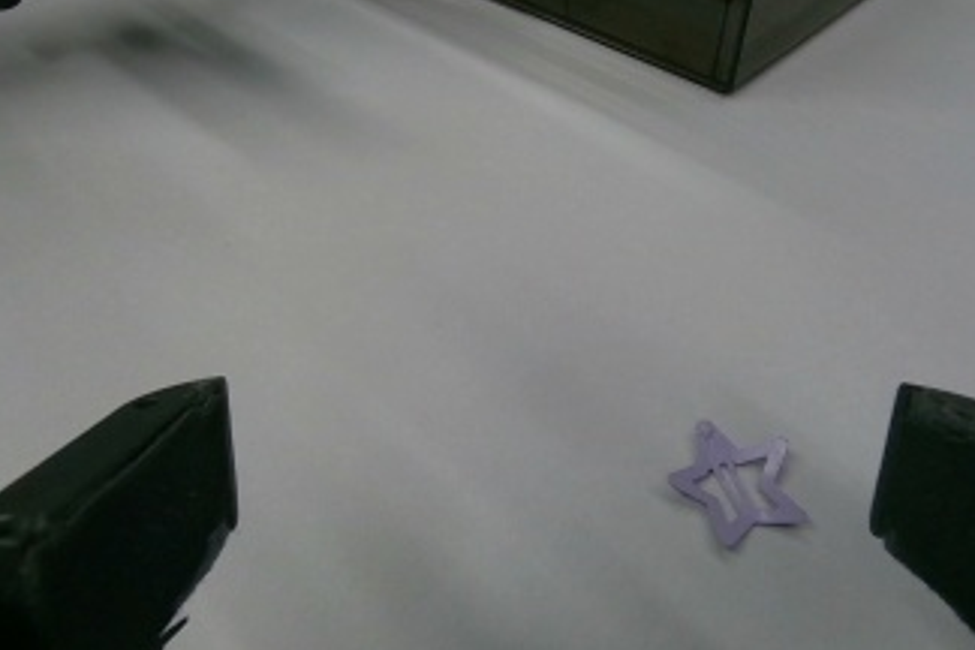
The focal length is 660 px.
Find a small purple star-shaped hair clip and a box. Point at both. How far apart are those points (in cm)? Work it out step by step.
Small purple star-shaped hair clip: pixel (720, 455), depth ≈ 15.0 cm
Box: pixel (711, 34), depth ≈ 22.5 cm
Gap across the image ≈ 13.5 cm
Depth gap = 22.5 - 15.0 = 7.5 cm
Distance = sqrt(gap across the image^2 + depth gap^2) = sqrt(13.5^2 + 7.5^2) = 15.4 cm
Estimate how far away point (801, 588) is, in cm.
13.1
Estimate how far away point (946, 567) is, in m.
0.08
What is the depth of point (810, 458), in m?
0.15
